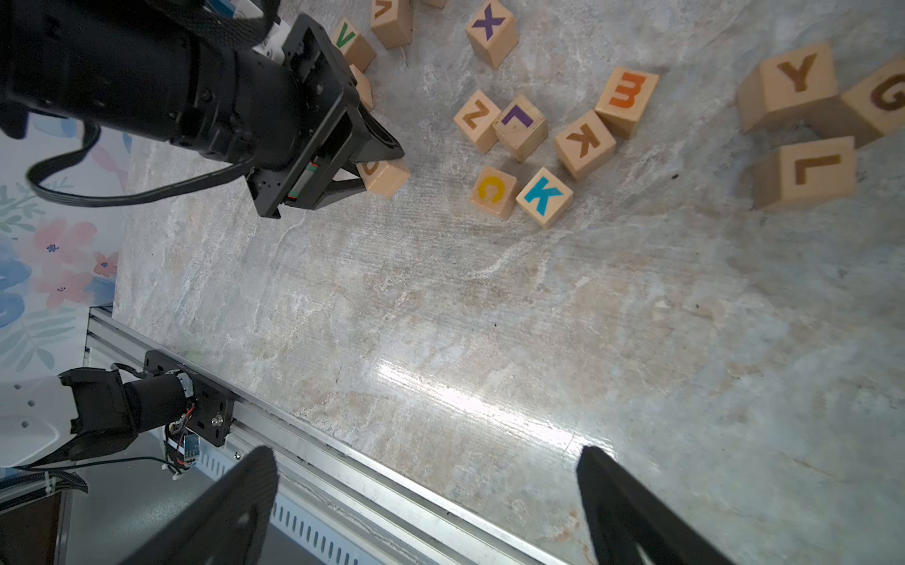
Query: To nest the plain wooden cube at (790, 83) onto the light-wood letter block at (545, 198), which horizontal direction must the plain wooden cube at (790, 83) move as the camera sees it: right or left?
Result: left
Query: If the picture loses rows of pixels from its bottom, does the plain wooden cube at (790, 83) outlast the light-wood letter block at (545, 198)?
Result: yes
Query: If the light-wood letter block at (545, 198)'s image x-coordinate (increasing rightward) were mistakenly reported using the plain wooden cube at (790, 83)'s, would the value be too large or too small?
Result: too large
